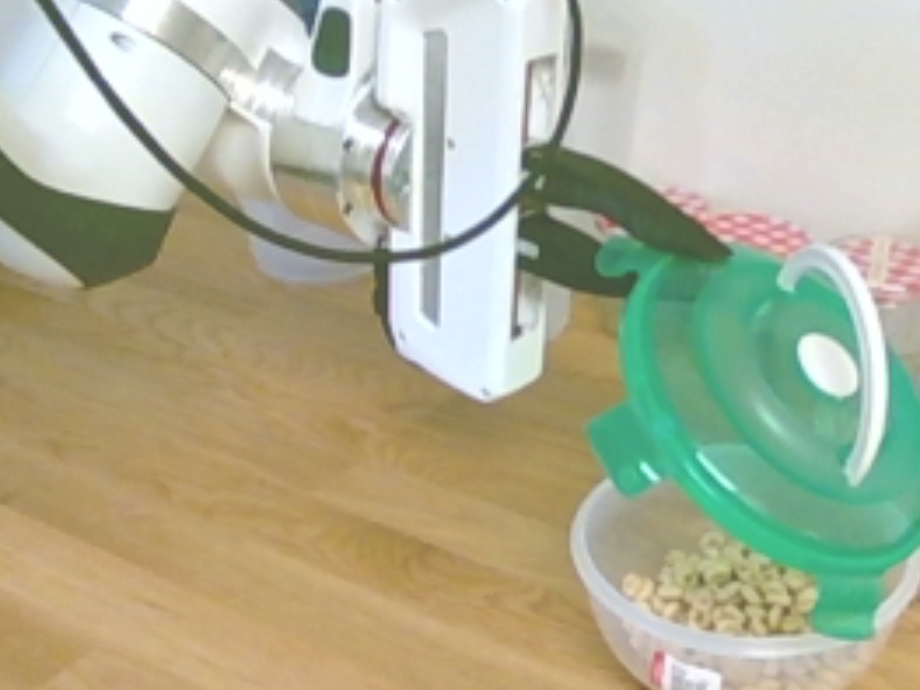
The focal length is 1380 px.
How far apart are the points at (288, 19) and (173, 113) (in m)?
0.085
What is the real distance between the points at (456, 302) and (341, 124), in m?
0.098
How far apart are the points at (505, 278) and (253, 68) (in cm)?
15.5
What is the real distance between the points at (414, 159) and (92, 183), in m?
0.142
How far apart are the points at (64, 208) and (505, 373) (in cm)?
21.0
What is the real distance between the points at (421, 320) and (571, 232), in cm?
10.6
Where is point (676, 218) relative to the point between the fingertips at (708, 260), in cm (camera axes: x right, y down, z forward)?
-1.3, -1.8, 0.2
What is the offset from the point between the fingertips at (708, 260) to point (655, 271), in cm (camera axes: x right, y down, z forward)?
-2.2, 0.4, 0.5
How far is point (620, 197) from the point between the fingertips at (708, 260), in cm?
4.7
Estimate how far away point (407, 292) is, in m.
0.672
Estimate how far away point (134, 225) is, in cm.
60.7
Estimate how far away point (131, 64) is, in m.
0.590
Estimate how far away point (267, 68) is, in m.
0.651
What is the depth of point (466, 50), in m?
0.595
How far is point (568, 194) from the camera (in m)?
0.600
